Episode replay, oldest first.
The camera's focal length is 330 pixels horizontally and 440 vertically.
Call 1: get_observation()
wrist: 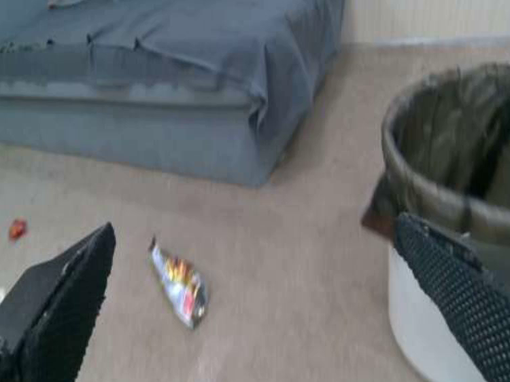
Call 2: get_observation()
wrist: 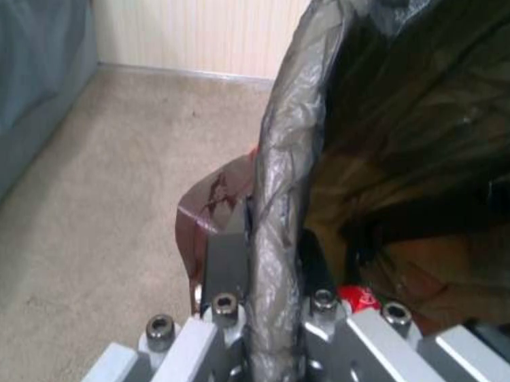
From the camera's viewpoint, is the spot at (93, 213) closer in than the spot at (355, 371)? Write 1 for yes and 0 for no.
0
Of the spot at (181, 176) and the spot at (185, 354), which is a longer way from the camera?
spot at (181, 176)
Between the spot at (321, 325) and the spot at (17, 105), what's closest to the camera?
spot at (321, 325)
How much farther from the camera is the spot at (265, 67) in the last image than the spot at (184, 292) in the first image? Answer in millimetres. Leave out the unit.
375
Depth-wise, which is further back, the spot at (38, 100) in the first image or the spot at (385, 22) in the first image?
spot at (385, 22) in the first image
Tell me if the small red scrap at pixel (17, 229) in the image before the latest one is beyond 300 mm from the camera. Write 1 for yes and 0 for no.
1
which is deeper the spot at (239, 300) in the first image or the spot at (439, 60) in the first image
spot at (439, 60) in the first image
